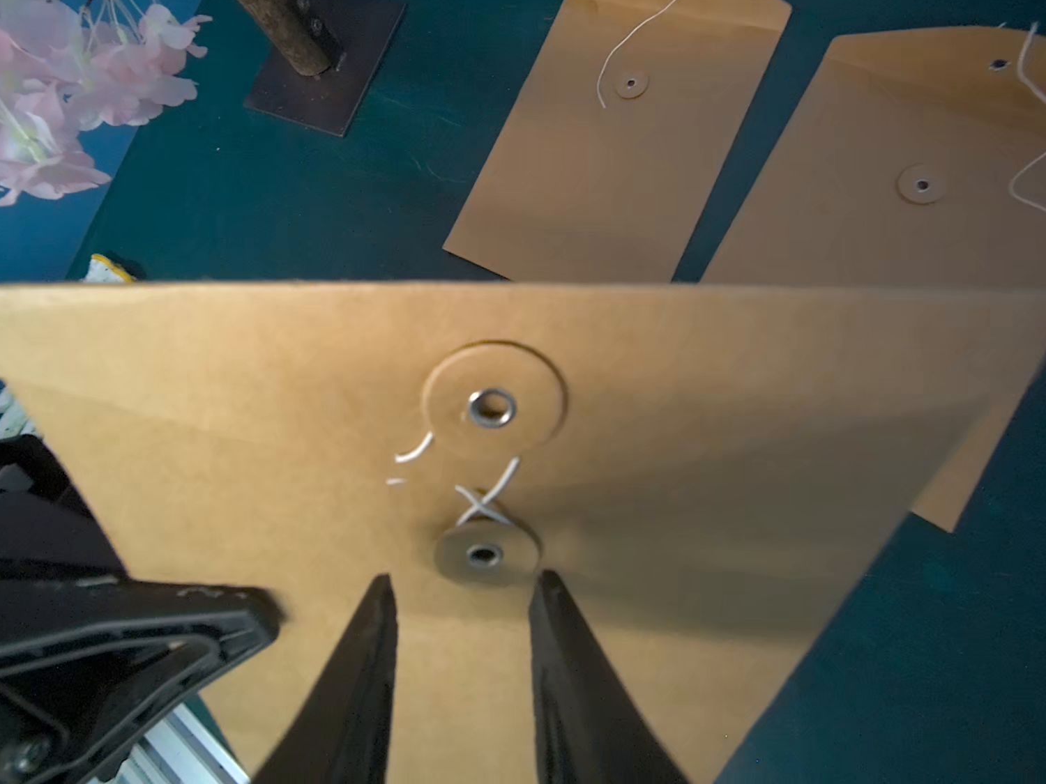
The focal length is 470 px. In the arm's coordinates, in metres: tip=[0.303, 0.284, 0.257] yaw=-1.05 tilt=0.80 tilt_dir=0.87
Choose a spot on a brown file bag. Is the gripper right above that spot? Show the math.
Brown file bag: pixel (603, 165)
Going straight down, the gripper lands at: (473, 595)
Gap right in the image ≈ 0.035 m
Gap up in the image ≈ 0.246 m
Image right, in the arm's axes = (cos(yaw), sin(yaw)) = (cos(-1.05), sin(-1.05)) = (0.498, -0.867)
Image up, in the arm's axes = (-sin(yaw), cos(yaw)) = (0.867, 0.498)
Move = gap right * image right + gap up * image up = 0.035 * (0.498, -0.867) + 0.246 * (0.867, 0.498) = (0.231, 0.092) m
Goal = tip + move = (0.303, 0.284) + (0.231, 0.092) = (0.534, 0.376) m
Length of the move = sqrt(0.231^2 + 0.092^2) = 0.249 m
Lined up (within 0.02 m)? 0.249 >= 0.02, so no
